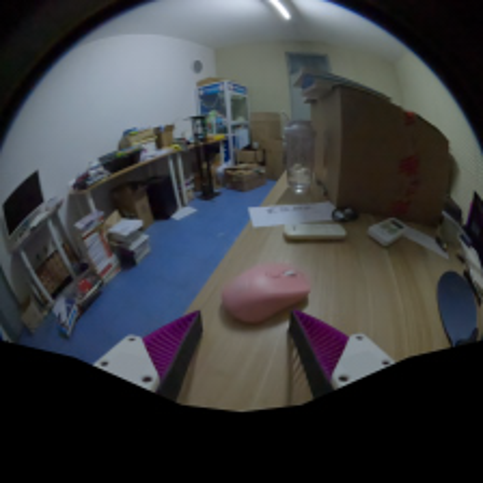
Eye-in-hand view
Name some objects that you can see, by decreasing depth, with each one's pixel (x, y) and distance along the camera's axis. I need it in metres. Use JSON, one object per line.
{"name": "large cardboard box", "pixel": [274, 149], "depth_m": 2.866}
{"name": "large cardboard box", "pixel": [264, 126], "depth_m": 2.721}
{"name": "large cardboard box", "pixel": [242, 177], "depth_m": 2.498}
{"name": "large cardboard box", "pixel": [130, 199], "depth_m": 1.661}
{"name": "white paper sheet", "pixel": [126, 227], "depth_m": 1.328}
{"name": "stack of books", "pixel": [128, 240], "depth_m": 1.305}
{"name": "clear plastic bottle", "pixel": [298, 134], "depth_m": 0.429}
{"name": "white paper sheet", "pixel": [313, 212], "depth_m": 0.417}
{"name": "white electronic device", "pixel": [311, 229], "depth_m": 0.336}
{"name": "white electronic device", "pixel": [389, 229], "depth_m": 0.308}
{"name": "pink computer mouse", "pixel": [259, 292], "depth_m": 0.203}

